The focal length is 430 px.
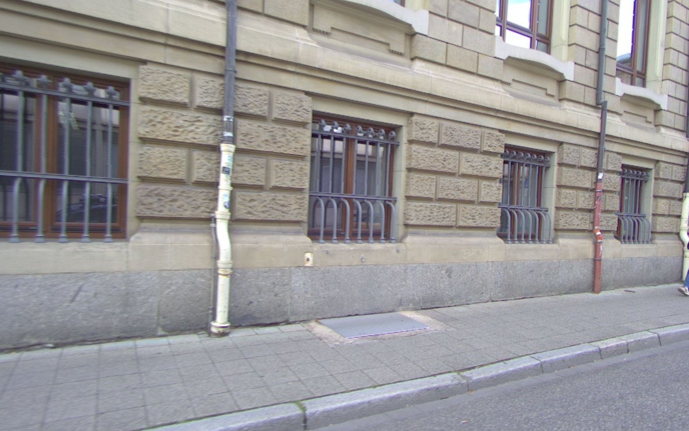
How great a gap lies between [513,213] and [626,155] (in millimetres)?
3702

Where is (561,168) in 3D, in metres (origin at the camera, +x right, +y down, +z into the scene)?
(3.99, -0.82, 7.80)

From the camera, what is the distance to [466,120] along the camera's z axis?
22.0ft

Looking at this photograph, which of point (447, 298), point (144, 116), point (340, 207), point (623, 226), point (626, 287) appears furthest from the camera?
point (623, 226)

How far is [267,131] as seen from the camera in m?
5.04

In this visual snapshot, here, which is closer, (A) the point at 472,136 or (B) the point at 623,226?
(A) the point at 472,136

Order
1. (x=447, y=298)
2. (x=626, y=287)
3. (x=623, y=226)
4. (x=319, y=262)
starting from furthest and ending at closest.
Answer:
(x=623, y=226), (x=626, y=287), (x=447, y=298), (x=319, y=262)

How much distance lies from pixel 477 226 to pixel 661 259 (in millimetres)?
5833

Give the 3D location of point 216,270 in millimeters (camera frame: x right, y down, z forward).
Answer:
(-1411, 586, 4701)

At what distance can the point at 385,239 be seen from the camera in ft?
19.5

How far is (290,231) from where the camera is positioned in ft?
17.3

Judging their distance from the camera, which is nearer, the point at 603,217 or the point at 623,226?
the point at 603,217

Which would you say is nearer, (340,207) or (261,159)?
(261,159)

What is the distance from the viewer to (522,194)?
8444mm

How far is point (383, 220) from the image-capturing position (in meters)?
6.32

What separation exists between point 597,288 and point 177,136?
786cm

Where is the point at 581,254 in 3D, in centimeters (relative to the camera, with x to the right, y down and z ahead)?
(455, 72, 809)

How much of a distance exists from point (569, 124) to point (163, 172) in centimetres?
701

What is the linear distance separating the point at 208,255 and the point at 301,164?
5.01 feet

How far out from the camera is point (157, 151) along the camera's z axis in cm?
447

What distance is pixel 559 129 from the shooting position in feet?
25.5

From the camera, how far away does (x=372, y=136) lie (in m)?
6.70

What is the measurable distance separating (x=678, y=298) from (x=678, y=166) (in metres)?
3.81
